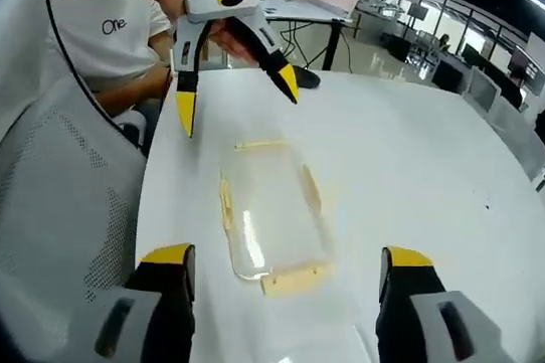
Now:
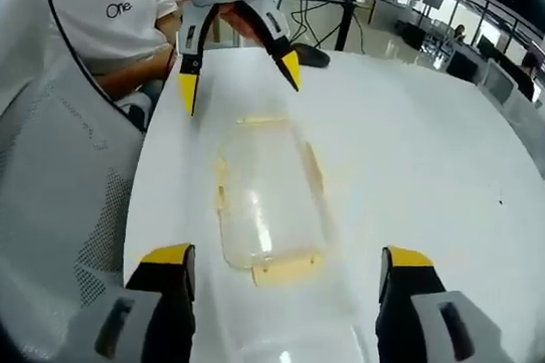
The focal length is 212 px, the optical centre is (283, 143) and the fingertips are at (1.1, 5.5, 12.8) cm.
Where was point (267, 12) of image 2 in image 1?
[260, 28]
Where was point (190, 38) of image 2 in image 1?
[186, 54]
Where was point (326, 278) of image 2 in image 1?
[329, 286]
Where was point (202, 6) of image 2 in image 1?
[196, 23]
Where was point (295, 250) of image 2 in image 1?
[298, 263]
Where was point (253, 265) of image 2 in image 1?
[262, 278]
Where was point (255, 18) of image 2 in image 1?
[249, 34]
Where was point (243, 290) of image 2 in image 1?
[253, 300]
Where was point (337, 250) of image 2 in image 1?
[337, 261]
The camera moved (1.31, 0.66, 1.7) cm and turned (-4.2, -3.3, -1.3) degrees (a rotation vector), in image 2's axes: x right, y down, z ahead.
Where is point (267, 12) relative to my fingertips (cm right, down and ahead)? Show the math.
Same point in image 1: (260, 28)
Lens distortion: too large to triangulate
Depth ≈ 21.0 cm
Right of the camera ≈ -1.8 cm
Down from the camera ≈ -15.1 cm
Offset = (right, down, depth) - fingertips = (-1.8, -15.1, 21.0) - (1.1, 5.5, 12.8) = (-2.9, -20.6, 8.2) cm
Would the fingertips close on that exact spot? no
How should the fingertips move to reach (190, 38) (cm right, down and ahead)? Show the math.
Same point in image 1: (186, 54)
Lens distortion: too large to triangulate
Depth ≈ 19.8 cm
Right of the camera ≈ -10.3 cm
Down from the camera ≈ -11.7 cm
Offset = (right, down, depth) - fingertips = (-10.3, -11.7, 19.8) - (1.1, 5.5, 12.8) = (-11.4, -17.2, 7.0) cm
Would the fingertips close on that exact spot? no
